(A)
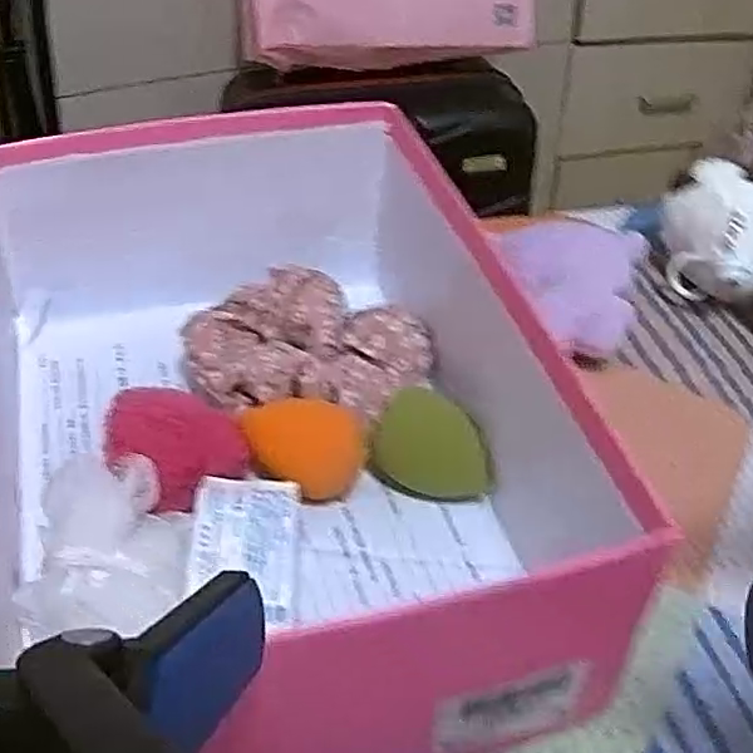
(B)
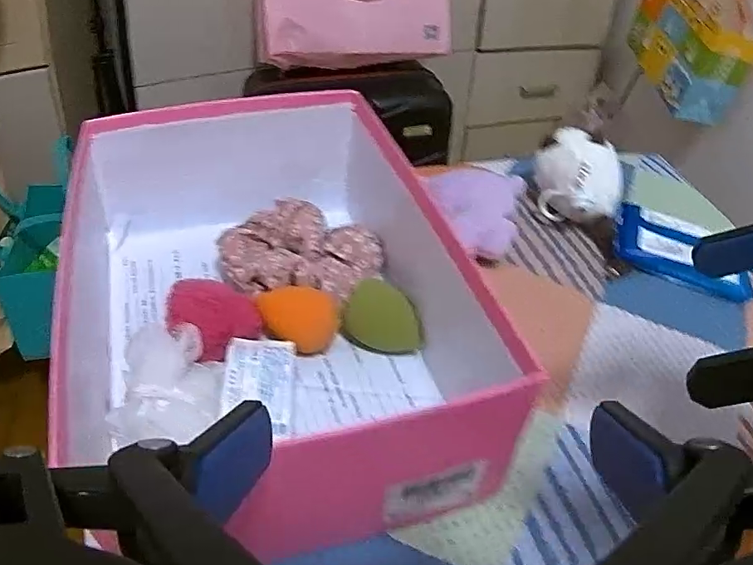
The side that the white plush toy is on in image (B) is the right.
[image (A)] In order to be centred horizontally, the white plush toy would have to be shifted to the left.
